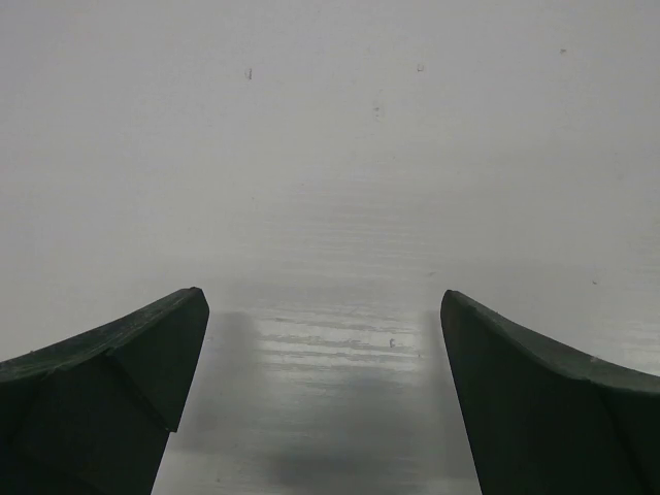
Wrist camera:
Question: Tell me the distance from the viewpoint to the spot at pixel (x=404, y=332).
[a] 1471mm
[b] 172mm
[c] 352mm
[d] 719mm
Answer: b

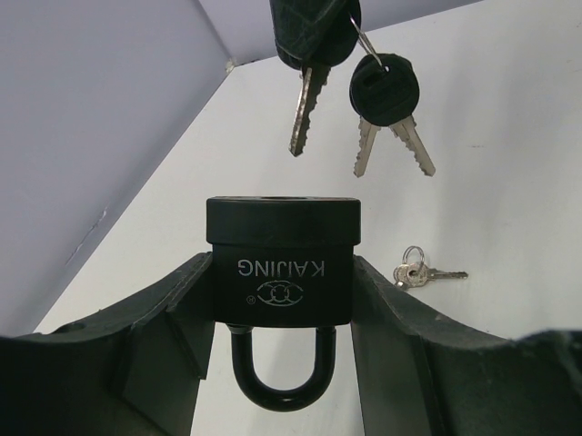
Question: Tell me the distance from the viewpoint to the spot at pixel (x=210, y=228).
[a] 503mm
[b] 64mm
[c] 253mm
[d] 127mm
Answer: d

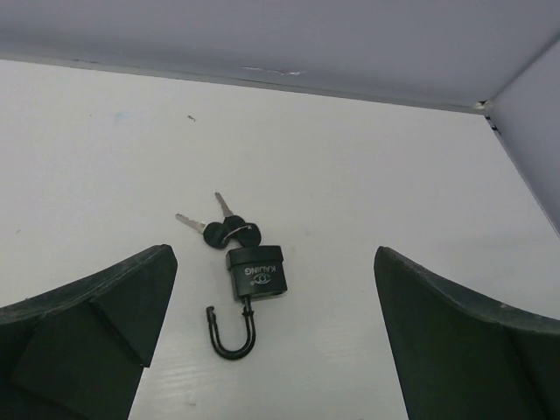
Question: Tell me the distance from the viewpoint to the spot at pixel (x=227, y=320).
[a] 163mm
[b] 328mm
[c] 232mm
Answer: b

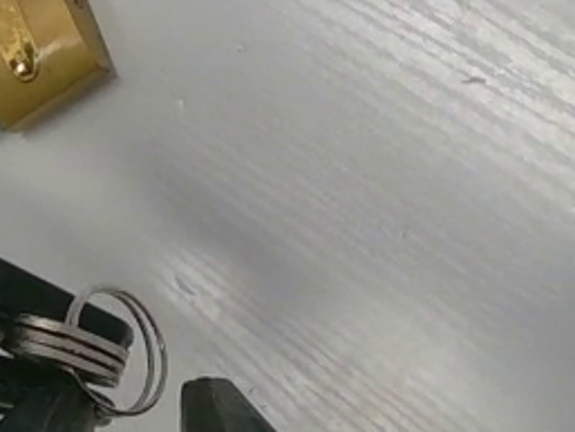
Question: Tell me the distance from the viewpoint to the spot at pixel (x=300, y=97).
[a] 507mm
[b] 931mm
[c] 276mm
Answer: c

